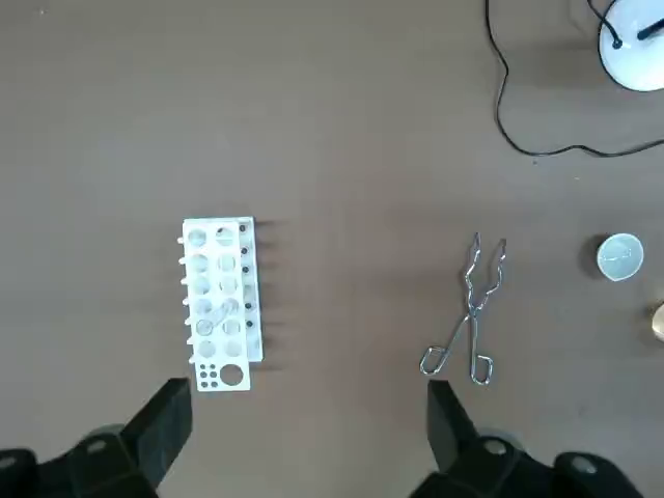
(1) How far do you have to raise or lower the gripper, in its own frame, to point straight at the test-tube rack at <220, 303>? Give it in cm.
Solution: down by 5.5 cm
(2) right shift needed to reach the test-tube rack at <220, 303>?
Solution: no
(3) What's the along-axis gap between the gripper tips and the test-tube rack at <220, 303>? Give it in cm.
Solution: 34.5 cm
